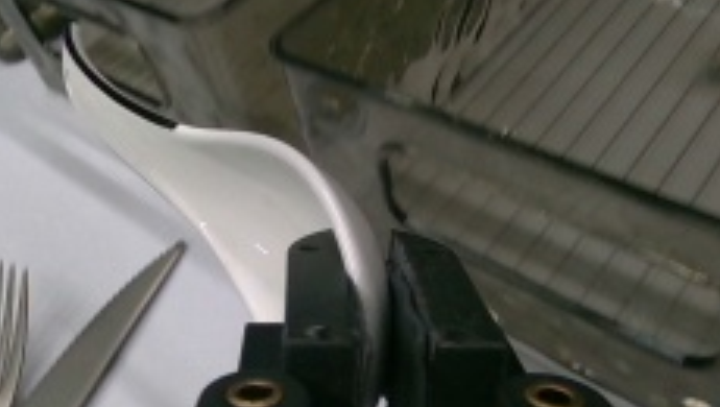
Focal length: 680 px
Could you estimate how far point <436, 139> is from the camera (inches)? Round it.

Roughly 6in from the viewpoint.

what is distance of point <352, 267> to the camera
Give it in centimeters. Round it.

I'd estimate 9cm.

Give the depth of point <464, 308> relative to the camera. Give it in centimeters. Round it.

It's 8cm away.

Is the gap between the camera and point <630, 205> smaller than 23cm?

yes

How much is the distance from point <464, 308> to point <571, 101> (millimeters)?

Best guess: 183mm.

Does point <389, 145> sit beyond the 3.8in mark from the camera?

yes

